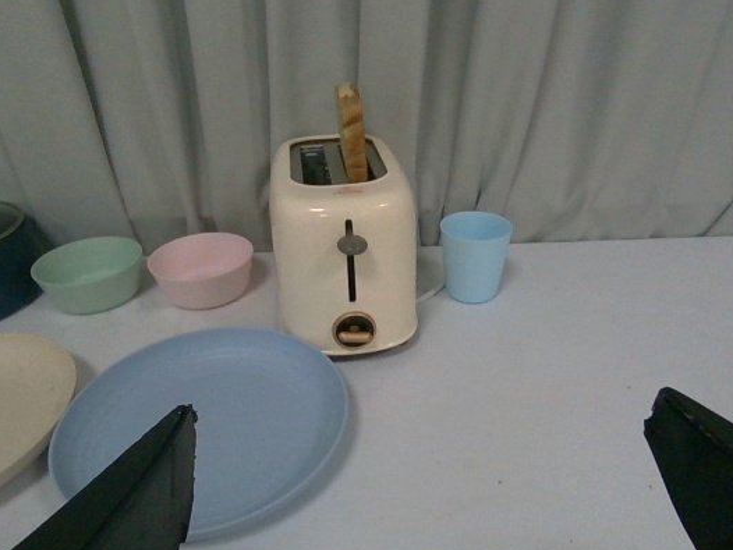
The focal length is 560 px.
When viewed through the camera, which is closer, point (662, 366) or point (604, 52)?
point (662, 366)

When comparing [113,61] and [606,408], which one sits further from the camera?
[113,61]

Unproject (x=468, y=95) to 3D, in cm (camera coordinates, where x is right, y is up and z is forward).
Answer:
(11.3, 19.8, 61.6)

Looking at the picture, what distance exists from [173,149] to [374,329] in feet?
1.07

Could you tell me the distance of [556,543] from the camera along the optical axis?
365 millimetres

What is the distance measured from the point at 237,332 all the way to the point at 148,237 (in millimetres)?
259

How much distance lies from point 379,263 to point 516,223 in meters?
0.31

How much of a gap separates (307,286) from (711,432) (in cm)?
41.5

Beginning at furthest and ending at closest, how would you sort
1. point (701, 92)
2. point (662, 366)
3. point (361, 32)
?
point (701, 92) → point (361, 32) → point (662, 366)

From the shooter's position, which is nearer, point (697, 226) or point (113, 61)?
point (113, 61)

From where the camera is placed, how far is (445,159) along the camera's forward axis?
2.183 ft

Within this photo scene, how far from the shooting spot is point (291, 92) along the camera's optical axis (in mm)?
610

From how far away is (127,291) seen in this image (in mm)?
627

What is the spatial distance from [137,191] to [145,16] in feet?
0.68

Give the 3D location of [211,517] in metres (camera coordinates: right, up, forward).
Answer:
(-0.108, -0.169, 0.379)

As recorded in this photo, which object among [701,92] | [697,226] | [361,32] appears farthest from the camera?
[697,226]

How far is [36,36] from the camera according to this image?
1.836 ft

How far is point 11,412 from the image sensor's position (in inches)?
18.34

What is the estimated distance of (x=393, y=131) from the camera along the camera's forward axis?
24.79 inches

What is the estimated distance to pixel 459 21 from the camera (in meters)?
0.59

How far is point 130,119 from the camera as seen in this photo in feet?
2.04

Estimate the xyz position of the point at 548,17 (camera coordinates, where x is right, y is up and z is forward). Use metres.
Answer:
(0.185, 0.263, 0.570)

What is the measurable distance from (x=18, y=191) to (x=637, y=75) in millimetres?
729
